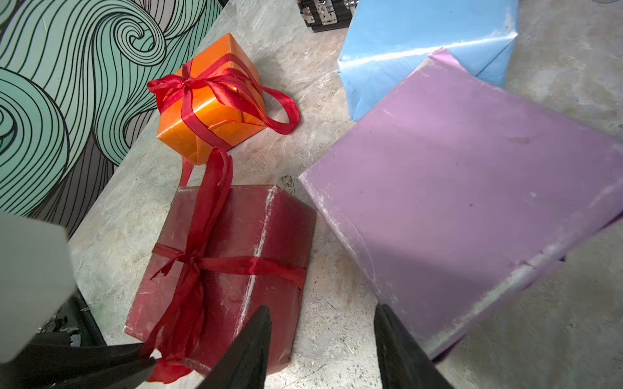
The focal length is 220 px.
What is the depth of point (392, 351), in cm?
7.2
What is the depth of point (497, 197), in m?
0.12
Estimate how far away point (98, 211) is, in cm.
46.3
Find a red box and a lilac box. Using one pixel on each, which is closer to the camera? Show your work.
Red box: at (269, 229), depth ≈ 17.4 cm
Lilac box: at (471, 202), depth ≈ 11.9 cm
Comparison: 11.9 < 17.4
Closer: lilac box
